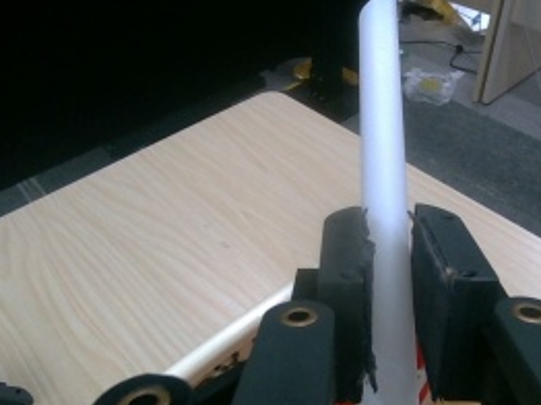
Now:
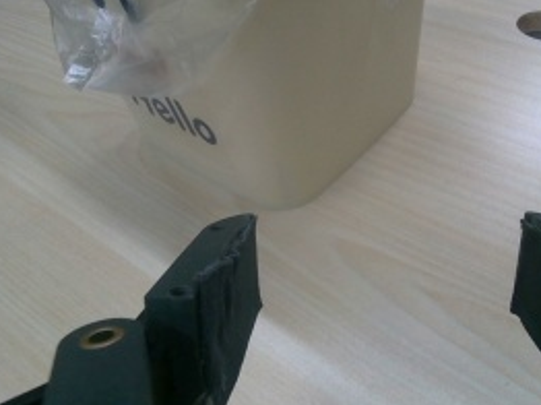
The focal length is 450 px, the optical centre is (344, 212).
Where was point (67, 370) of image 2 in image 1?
on the gripper
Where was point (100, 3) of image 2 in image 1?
out of view
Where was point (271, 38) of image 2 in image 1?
out of view
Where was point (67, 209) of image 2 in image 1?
out of view
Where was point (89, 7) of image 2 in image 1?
out of view
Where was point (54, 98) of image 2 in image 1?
out of view
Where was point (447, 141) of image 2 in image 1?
out of view
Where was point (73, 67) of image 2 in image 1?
out of view
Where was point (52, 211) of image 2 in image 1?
out of view
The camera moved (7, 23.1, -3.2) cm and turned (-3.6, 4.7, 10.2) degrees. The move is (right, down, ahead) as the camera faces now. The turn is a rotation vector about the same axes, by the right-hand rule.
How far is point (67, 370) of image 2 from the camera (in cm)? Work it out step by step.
Same point in image 1: it moves with the camera, so can't triangulate
Estimated depth ~ 5.7 cm
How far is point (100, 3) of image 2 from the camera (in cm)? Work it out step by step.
Same point in image 1: out of view, so can't triangulate
Estimated depth ~ 18.0 cm
